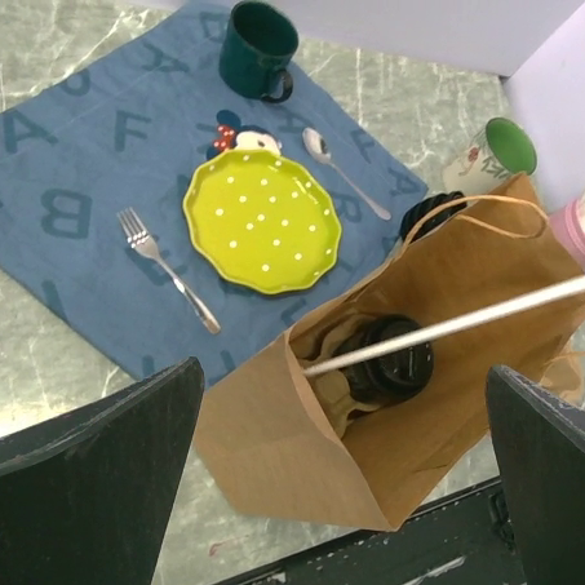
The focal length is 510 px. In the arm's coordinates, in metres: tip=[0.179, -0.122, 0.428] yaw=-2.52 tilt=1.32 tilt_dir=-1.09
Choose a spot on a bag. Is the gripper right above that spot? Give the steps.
Bag: at (267, 444)
Spot straight below the gripper: (149, 477)
Offset right in the picture ≈ 0.053 m
Offset up in the picture ≈ 0.012 m
Picture right, in the arm's axes = (cos(yaw), sin(yaw)) = (cos(-2.52), sin(-2.52)) = (-0.813, -0.582)
Picture up, in the arm's axes = (-sin(yaw), cos(yaw)) = (0.582, -0.813)
Move = offset right × picture right + offset up × picture up = 0.053 × (-0.813, -0.582) + 0.012 × (0.582, -0.813) = (-0.036, -0.041) m
Target = tip + move = (0.179, -0.122) + (-0.036, -0.041) = (0.143, -0.163) m
Distance to move = √((-0.036)² + (-0.041)²) = 0.055 m
Lined up (within 0.02 m)? 0.055 ≥ 0.02, so no
